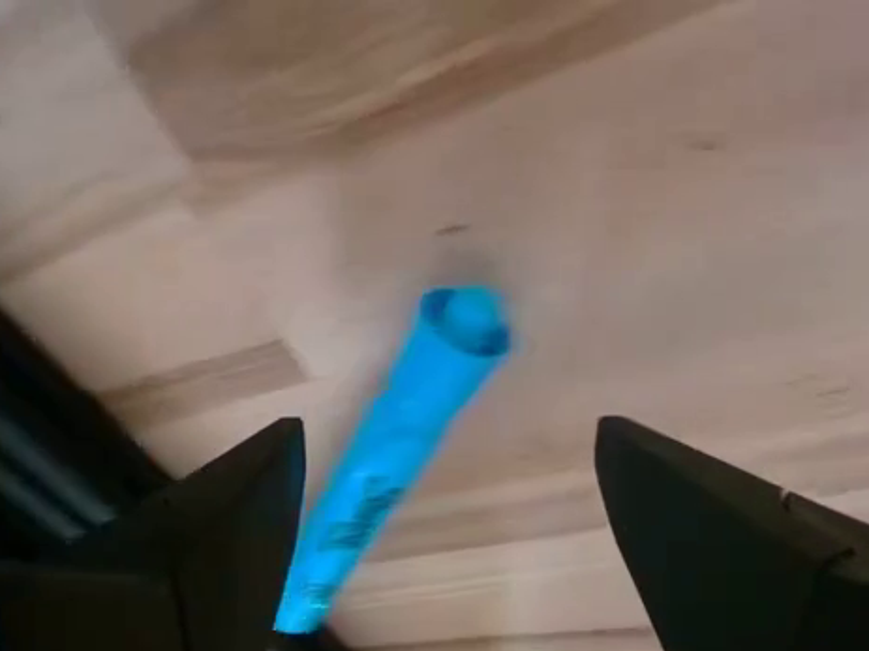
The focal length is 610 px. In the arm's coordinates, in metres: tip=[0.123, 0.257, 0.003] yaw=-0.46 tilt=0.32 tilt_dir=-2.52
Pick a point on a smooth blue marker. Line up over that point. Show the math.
Smooth blue marker: at (404, 423)
Going straight down, the gripper lands at: (459, 428)
Error right in the picture ≈ -0.010 m
Error up in the picture ≈ 0.002 m
Picture right, in the arm's axes = (cos(yaw), sin(yaw)) = (cos(-0.46), sin(-0.46)) = (0.896, -0.444)
Picture up, in the arm's axes = (-sin(yaw), cos(yaw)) = (0.444, 0.896)
Move = error right × picture right + error up × picture up = -0.010 × (0.896, -0.444) + 0.002 × (0.444, 0.896) = (-0.008, 0.006) m
New position = tip + move = (0.123, 0.257) + (-0.008, 0.006) = (0.115, 0.263) m
Distance to move = √((-0.008)² + 0.006²) = 0.010 m
Already lined up (within 0.02 m)? 0.010 < 0.02, so yes
